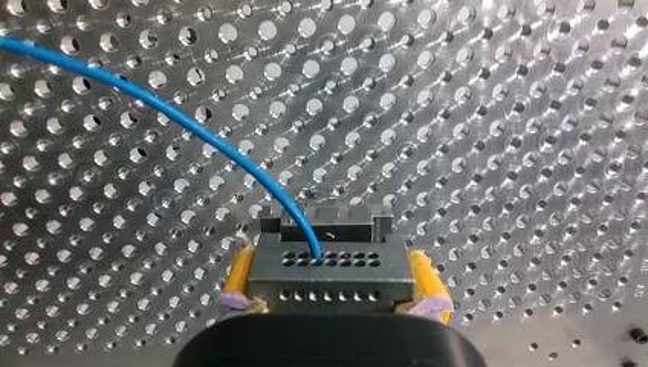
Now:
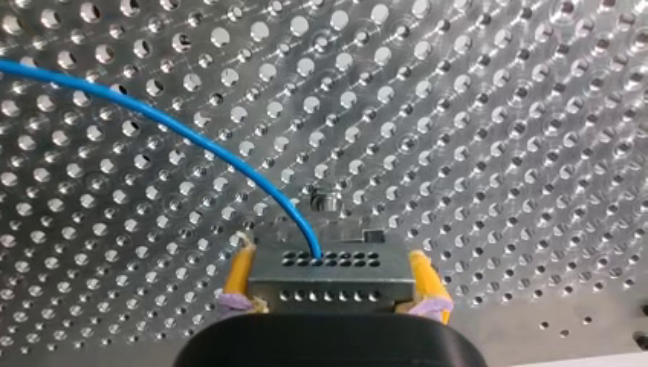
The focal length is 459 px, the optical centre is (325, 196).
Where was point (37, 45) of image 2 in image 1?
[40, 28]
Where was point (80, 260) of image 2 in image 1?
[62, 257]
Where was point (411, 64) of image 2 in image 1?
[414, 73]
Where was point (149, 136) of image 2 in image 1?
[147, 129]
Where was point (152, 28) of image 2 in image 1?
[159, 19]
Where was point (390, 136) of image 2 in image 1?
[390, 144]
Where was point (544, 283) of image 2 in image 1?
[535, 302]
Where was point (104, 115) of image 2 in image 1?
[103, 105]
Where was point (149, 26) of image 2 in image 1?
[156, 17]
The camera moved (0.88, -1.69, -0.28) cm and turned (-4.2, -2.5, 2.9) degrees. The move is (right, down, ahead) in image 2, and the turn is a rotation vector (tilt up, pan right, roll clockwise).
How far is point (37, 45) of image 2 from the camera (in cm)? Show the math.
In image 1: (40, 28)
Lens distortion: small
Without the rotation = (40, 28) rotated by (4.2, 2.5, -2.9) degrees = (51, 8)
Parallax in y = 8 - 45 = -37 px
Pixels from centre = 8 - 196 = -188 px
Depth = (focal length × move down - pixels from centre × move ahead) / parallax = (459 × (-1.69) - (-188) × (-0.28)) / (-37) = (-775.71 - 52.64) / (-37) = -828.35 / (-37) = 22.4 cm
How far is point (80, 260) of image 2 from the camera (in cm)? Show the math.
In image 1: (62, 257)
Lens distortion: small
Without the rotation = (62, 257) rotated by (4.2, 2.5, -2.9) degrees = (92, 234)
Parallax in y = 234 - 260 = -26 px
Pixels from centre = 234 - 196 = 38 px
Depth = (focal length × move down - pixels from centre × move ahead) / parallax = (459 × (-1.69) - 38 × (-0.28)) / (-26) = (-775.71 - (-10.64)) / (-26) = -765.07 / (-26) = 29.4 cm
